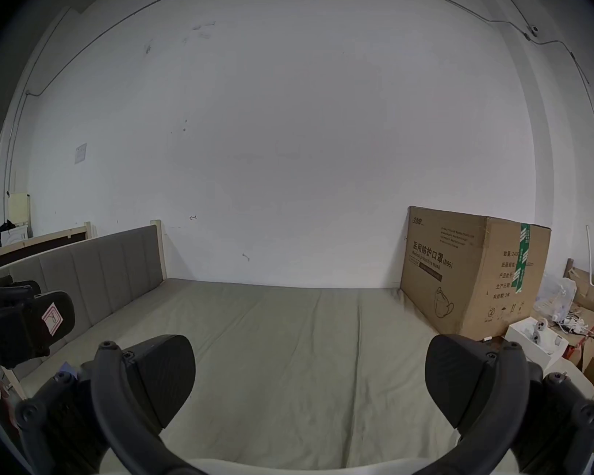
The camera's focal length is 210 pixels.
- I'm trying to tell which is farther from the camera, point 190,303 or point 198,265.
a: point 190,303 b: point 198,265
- b
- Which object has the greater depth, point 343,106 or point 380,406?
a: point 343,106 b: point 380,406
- a
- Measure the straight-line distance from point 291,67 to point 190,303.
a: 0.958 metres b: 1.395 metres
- b
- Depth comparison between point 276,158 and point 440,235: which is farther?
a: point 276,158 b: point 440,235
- a
